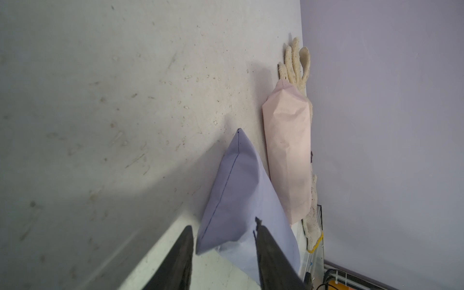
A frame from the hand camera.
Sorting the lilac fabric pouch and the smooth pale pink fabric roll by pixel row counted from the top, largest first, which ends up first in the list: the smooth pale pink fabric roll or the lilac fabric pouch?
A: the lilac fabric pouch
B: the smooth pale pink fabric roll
A
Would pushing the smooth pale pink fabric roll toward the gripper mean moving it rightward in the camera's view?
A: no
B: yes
A
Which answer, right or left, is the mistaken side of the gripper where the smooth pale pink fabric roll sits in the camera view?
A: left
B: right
A
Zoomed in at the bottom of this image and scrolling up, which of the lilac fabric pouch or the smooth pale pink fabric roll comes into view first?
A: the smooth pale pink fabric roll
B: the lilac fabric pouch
B
